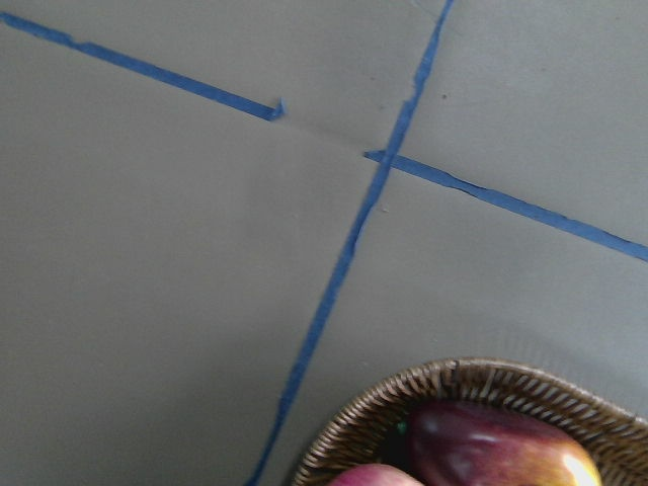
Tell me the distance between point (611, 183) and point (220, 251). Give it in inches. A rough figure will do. 11 inches
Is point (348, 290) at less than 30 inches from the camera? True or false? True
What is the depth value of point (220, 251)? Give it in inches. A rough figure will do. 14 inches
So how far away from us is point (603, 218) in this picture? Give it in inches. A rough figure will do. 13 inches
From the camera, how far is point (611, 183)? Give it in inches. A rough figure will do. 13 inches
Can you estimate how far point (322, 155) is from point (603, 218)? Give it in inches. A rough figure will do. 8 inches
